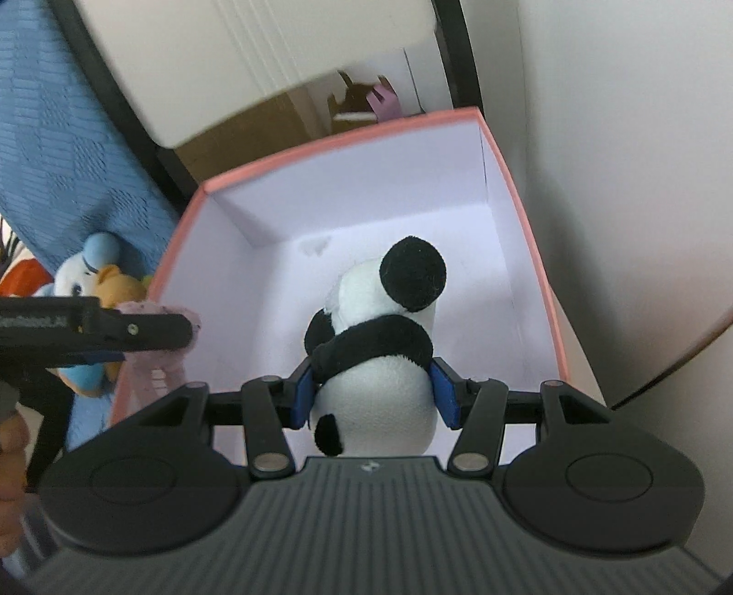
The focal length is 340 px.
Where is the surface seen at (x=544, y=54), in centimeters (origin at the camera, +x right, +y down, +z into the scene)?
(18.2, -23.8, 25.6)

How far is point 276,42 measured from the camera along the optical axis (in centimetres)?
22.8

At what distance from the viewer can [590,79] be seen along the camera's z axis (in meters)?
0.207

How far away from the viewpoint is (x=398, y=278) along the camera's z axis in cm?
12.3

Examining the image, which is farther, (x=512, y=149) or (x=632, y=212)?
(x=512, y=149)

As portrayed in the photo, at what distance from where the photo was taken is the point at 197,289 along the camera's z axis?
1.018 ft

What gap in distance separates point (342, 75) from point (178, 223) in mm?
753

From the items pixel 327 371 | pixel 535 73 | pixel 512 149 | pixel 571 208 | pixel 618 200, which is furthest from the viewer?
pixel 512 149

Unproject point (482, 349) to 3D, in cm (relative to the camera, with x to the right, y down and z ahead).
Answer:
(9.3, 5.4, 26.3)

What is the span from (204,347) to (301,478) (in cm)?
30.0

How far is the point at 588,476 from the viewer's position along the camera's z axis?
0.045m

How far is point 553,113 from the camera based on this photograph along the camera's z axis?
301 millimetres

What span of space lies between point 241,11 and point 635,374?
519 mm

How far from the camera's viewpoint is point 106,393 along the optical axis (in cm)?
37.8

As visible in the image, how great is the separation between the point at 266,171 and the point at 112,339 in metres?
0.266

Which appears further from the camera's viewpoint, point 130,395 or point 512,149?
point 512,149

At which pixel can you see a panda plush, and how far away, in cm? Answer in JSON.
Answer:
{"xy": [380, 348], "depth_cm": 11.7}

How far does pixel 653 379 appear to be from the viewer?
0.242 metres
